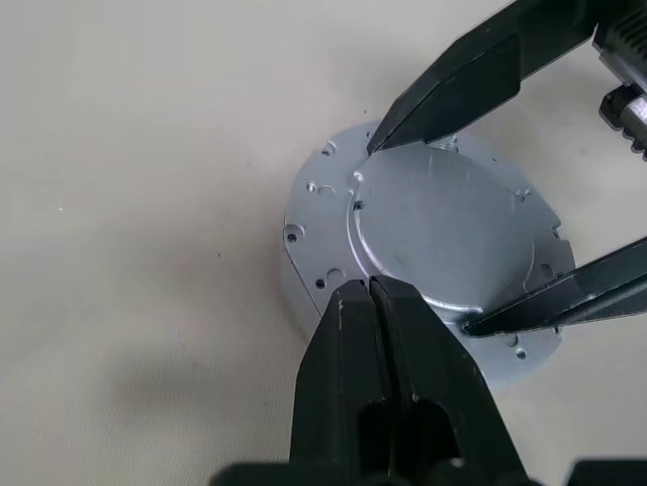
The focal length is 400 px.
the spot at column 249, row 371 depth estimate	0.12 metres
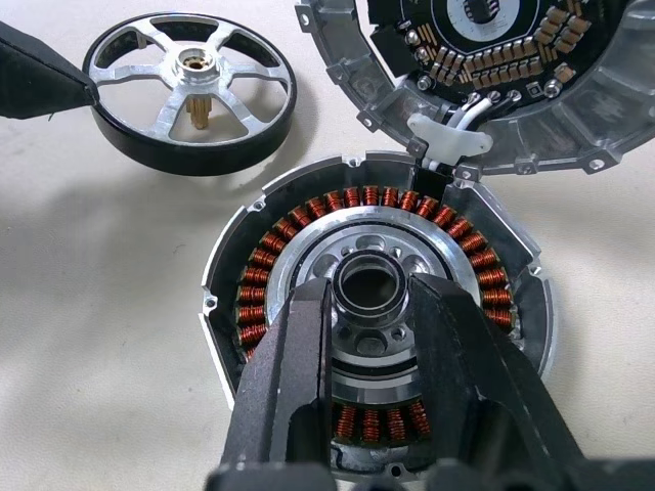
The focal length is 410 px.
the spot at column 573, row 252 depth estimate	0.13 metres
